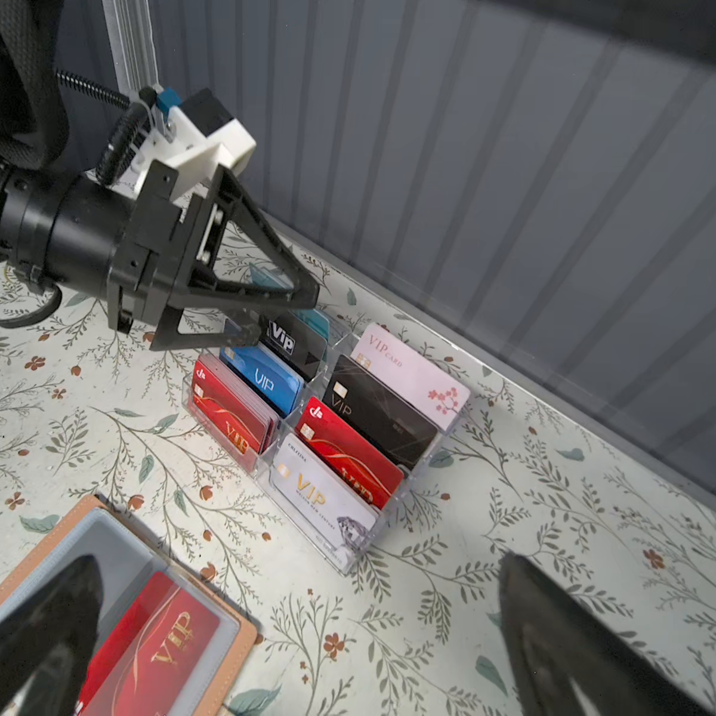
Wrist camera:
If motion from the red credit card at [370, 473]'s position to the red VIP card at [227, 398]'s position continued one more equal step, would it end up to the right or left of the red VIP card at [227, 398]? left
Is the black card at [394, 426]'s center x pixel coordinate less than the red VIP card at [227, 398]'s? no
